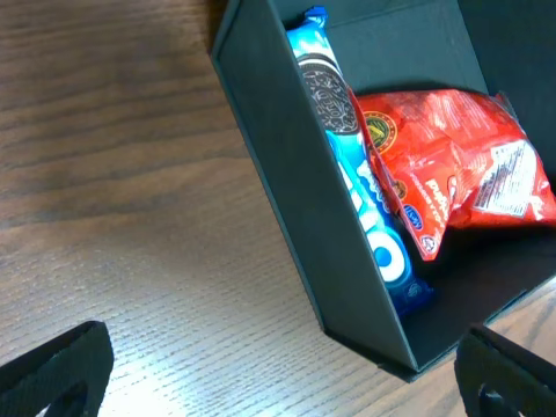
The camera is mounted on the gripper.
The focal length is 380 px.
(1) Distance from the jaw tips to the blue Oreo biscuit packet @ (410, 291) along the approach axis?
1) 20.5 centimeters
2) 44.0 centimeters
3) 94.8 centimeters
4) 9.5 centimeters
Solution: 4) 9.5 centimeters
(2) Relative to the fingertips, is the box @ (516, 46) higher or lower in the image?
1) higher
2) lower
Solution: 1) higher
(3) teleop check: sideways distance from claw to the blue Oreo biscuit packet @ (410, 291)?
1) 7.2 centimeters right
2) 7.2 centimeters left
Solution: 1) 7.2 centimeters right
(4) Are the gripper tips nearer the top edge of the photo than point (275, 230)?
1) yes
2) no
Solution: 2) no
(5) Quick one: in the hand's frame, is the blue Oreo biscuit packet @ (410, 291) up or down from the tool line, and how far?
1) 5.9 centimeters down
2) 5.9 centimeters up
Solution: 1) 5.9 centimeters down
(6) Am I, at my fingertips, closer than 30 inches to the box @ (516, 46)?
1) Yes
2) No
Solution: 1) Yes
